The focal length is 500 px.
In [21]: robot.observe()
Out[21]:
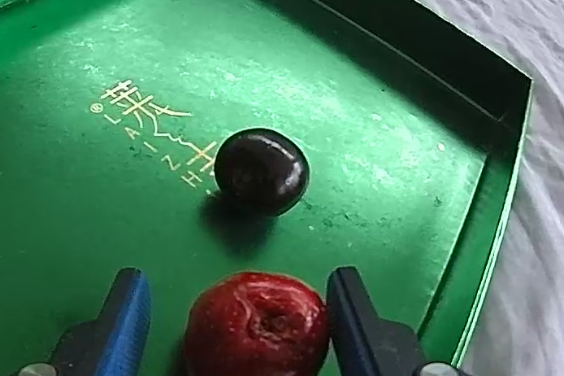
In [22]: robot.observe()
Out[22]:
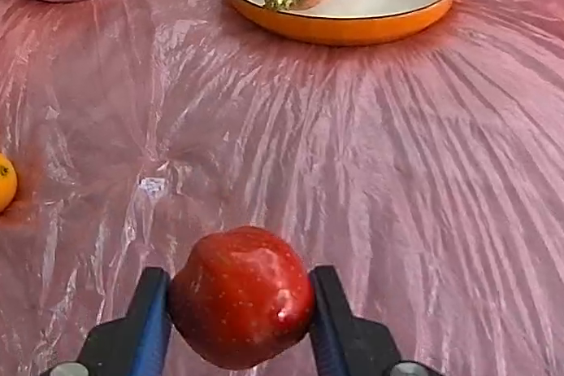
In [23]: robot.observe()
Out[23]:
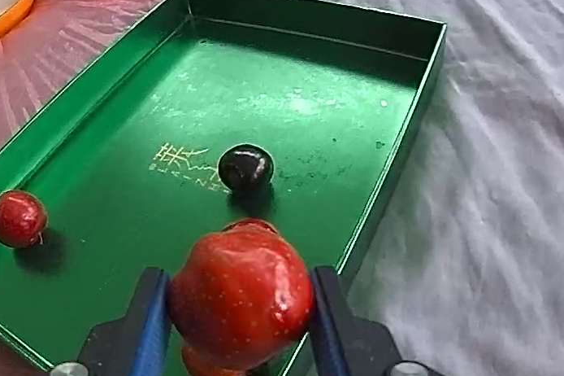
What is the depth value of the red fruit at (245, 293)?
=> The estimated depth of the red fruit at (245, 293) from the camera is 3.9 in.
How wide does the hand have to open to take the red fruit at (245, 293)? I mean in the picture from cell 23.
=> The red fruit at (245, 293) is approximately 1.3 in in width.
